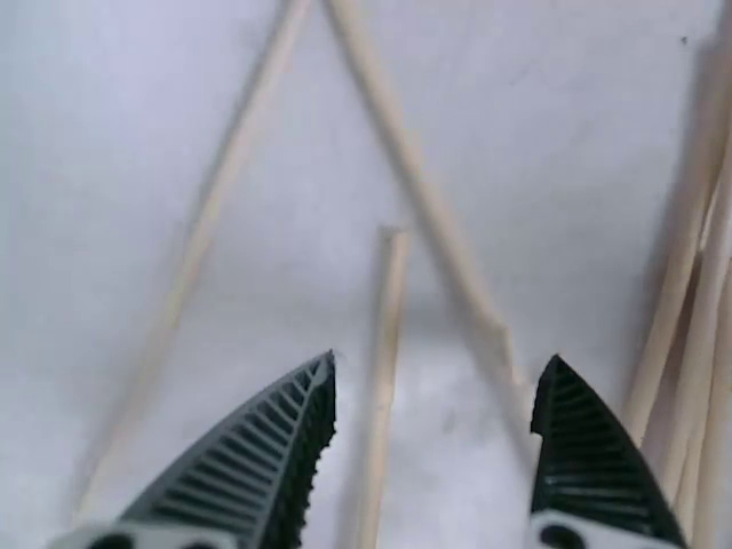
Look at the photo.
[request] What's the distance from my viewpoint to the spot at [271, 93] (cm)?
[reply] around 12.0 cm
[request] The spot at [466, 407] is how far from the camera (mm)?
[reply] around 148 mm
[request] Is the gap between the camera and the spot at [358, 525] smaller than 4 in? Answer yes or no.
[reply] no
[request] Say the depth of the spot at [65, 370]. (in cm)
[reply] around 14.7 cm
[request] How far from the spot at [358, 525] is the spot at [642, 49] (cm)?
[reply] around 15.2 cm
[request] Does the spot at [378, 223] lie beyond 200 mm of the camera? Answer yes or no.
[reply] no
